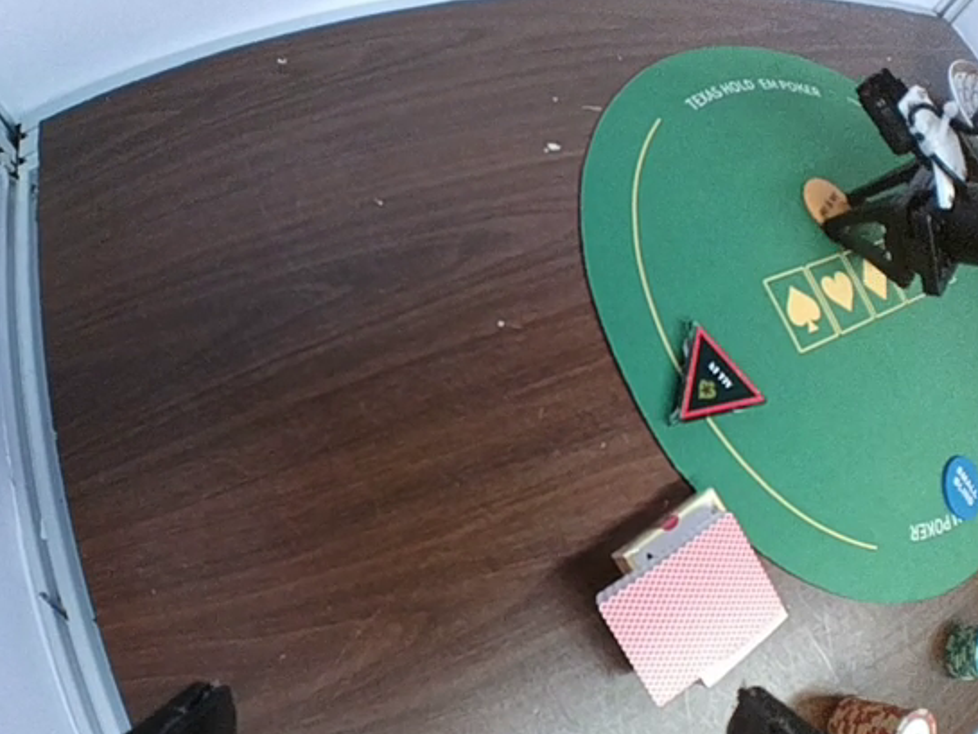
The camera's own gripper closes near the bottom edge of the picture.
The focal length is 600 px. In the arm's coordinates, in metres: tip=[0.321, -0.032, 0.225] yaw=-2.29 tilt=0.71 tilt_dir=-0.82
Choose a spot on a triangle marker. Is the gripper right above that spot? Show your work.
Triangle marker: at (716, 388)
Going straight down, the gripper lands at: (439, 635)
Error right in the picture ≈ 0.161 m
Error up in the picture ≈ 0.137 m
Picture right, in the arm's axes = (cos(yaw), sin(yaw)) = (cos(-2.29), sin(-2.29)) = (-0.659, -0.752)
Picture up, in the arm's axes = (-sin(yaw), cos(yaw)) = (0.752, -0.659)
Move = error right × picture right + error up × picture up = 0.161 × (-0.659, -0.752) + 0.137 × (0.752, -0.659) = (-0.003, -0.211) m
Target = tip + move = (0.321, -0.032) + (-0.003, -0.211) = (0.318, -0.243) m
Length of the move = √((-0.003)² + (-0.211)²) = 0.211 m
Lined up (within 0.02 m)? 0.211 ≥ 0.02, so no
